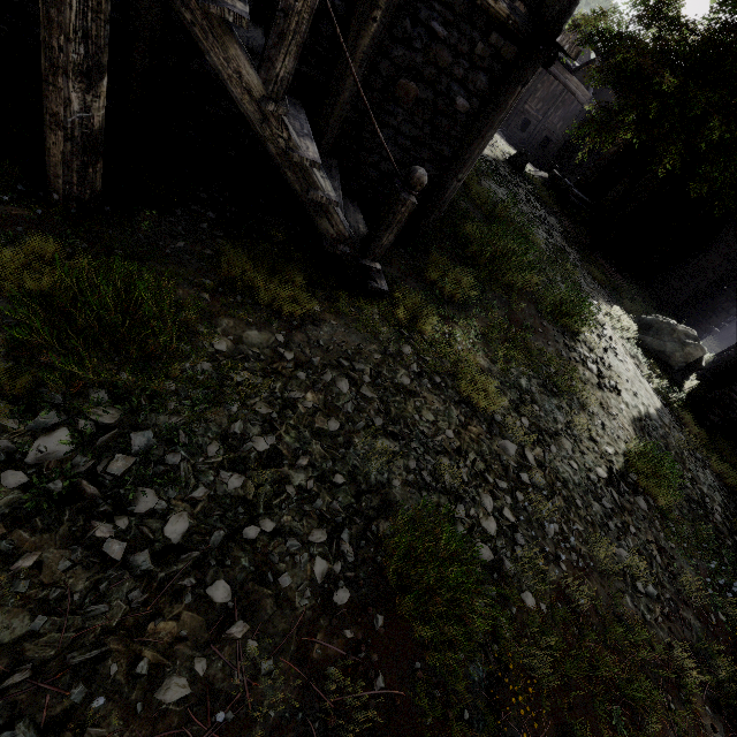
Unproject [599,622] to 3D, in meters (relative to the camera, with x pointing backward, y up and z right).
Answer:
(-3.99, -2.75, 2.50)

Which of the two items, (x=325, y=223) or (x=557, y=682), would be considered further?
(x=325, y=223)

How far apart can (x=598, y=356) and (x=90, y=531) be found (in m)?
9.29

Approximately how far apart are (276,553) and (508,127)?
37502 millimetres

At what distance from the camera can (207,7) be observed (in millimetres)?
2951

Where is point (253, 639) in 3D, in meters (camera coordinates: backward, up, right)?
(-2.41, -1.77, -0.75)

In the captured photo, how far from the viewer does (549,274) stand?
33.6 feet

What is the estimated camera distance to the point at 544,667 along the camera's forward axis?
3334mm

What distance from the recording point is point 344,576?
9.65 ft

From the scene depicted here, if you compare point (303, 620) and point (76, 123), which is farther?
point (76, 123)

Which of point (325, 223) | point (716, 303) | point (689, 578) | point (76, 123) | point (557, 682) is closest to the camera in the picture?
point (557, 682)

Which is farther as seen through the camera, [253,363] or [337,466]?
[253,363]

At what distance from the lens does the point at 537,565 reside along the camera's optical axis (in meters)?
3.84

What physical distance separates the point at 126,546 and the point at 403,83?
6.56m

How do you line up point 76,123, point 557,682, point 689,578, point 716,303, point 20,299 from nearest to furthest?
point 20,299, point 557,682, point 76,123, point 689,578, point 716,303

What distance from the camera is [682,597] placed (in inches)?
197

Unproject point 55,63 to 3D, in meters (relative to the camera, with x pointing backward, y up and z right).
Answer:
(-3.04, 2.52, -2.58)

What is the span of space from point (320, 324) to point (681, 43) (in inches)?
708

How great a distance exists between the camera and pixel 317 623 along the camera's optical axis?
266 centimetres

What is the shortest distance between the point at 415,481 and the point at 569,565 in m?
2.18

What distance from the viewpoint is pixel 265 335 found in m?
4.17

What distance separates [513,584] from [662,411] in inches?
297

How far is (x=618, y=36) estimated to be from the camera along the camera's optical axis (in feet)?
39.4
